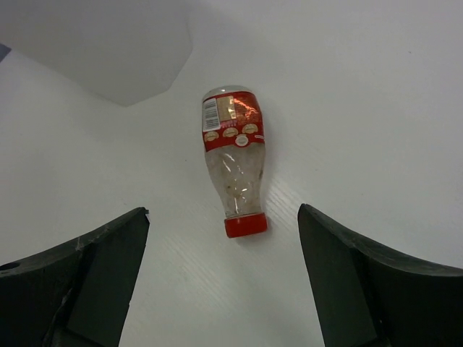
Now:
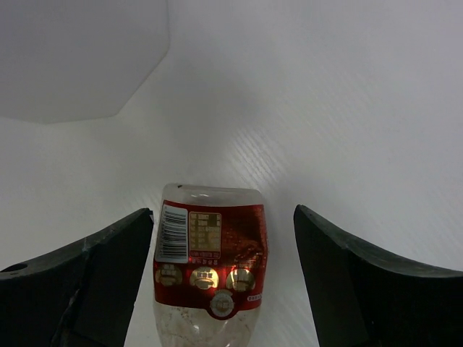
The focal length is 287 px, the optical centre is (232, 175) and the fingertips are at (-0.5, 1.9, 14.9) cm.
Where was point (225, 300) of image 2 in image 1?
[243, 138]
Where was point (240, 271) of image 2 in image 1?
[248, 125]
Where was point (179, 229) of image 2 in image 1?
[213, 110]
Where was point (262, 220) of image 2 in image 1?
[255, 100]
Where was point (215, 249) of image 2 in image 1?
[233, 117]
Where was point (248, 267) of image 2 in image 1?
[252, 121]
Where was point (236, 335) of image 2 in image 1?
[252, 155]
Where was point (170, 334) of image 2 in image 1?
[216, 165]
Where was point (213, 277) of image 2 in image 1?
[234, 130]
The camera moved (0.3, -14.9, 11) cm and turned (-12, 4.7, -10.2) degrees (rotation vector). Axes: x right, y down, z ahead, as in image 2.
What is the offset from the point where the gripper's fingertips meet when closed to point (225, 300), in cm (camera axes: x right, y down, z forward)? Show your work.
Match in image 1: (243, 138)
Lens distortion: small
Without the rotation = (243, 138) rotated by (12, -4.7, 10.2) degrees = (232, 75)
Shift in y = 75 - 300 = -225 px
Pixels from centre = 75 - 175 = -100 px
Depth = (focal length · move down - pixels from centre · move ahead) / shift = (287 · (-14.9) - (-100) · 11) / (-225) = (-4276.3 - (-1100)) / (-225) = -3176.3 / (-225) = 14.1 cm
Right of the camera = (x - centre x) · depth / focal length = (225 - 232) · 14.1 / 287 = -0.3 cm
Down from the camera = (y - centre y) · depth / focal length = (300 - 175) · 14.1 / 287 = 6.1 cm
From the fingertips = (right, down, depth) - fingertips = (-0.3, 6.1, 14.1) - (-0.5, 1.9, 14.9) = (0.2, 4.2, -0.8) cm
Would closing now pinch that exact spot? no
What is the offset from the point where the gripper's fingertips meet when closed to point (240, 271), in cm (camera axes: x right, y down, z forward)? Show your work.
Match in image 1: (248, 125)
Lens distortion: small
Without the rotation = (248, 125) rotated by (12, -4.7, 10.2) degrees = (239, 62)
Shift in y = 62 - 271 = -209 px
Pixels from centre = 62 - 175 = -113 px
Depth = (focal length · move down - pixels from centre · move ahead) / shift = (287 · (-14.9) - (-113) · 11) / (-209) = (-4276.3 - (-1243)) / (-209) = -3033.3 / (-209) = 14.5 cm
Right of the camera = (x - centre x) · depth / focal length = (240 - 232) · 14.5 / 287 = 0.4 cm
Down from the camera = (y - centre y) · depth / focal length = (271 - 175) · 14.5 / 287 = 4.9 cm
From the fingertips = (right, down, depth) - fingertips = (0.4, 4.9, 14.5) - (-0.5, 1.9, 14.9) = (0.9, 3.0, -0.4) cm
Would closing now pinch that exact spot? maybe
